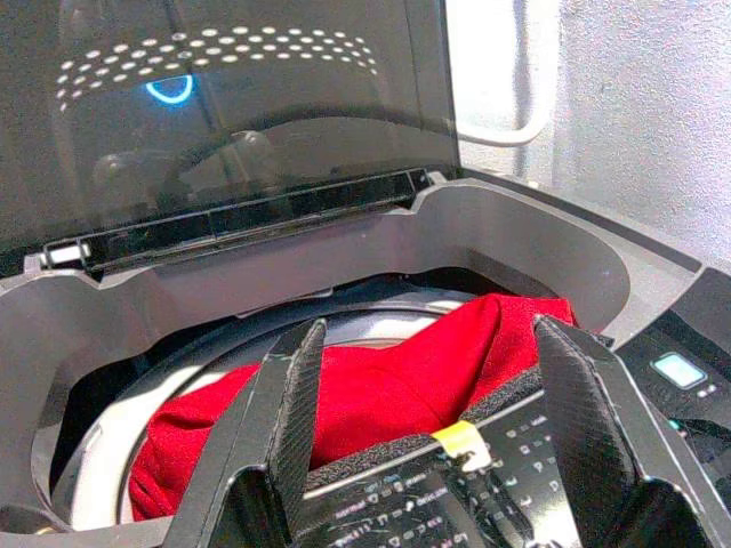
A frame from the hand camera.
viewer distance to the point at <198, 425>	29.6 centimetres
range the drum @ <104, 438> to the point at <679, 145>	72.1 centimetres
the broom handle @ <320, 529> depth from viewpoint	Not in view
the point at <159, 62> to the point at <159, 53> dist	0.7 centimetres
